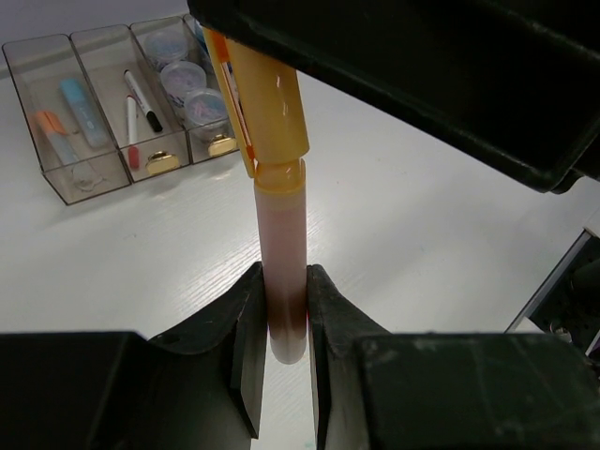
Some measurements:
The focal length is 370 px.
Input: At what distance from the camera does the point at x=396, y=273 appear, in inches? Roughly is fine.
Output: The camera sees the point at x=396, y=273 at a depth of 18 in.
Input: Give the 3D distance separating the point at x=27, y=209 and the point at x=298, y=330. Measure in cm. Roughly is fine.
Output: Going straight from the point at x=27, y=209 to the point at x=298, y=330 covers 47 cm.
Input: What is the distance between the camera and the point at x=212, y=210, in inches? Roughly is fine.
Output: Looking through the camera, the point at x=212, y=210 is about 18 in away.
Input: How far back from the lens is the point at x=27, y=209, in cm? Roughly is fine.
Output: The point at x=27, y=209 sits 43 cm from the camera.
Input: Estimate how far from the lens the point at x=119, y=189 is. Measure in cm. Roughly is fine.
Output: The distance between the lens and the point at x=119, y=189 is 46 cm.
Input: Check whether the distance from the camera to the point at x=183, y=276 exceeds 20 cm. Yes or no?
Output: yes
